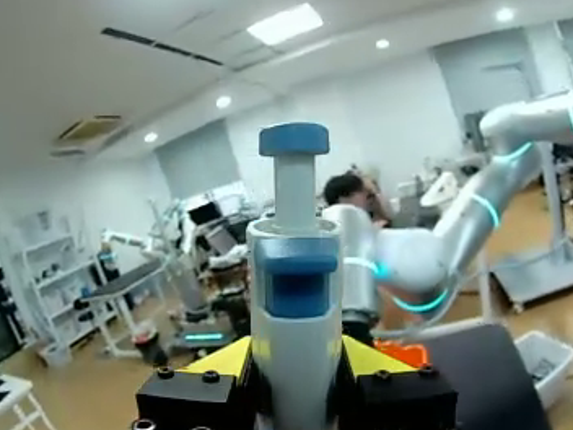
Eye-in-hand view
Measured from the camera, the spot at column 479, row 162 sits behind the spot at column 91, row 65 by 203 centimetres.
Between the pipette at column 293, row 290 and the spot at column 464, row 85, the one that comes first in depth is the pipette at column 293, row 290.
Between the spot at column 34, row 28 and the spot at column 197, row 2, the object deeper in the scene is the spot at column 197, row 2.
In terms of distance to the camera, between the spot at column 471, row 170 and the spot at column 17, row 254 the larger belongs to the spot at column 471, row 170.
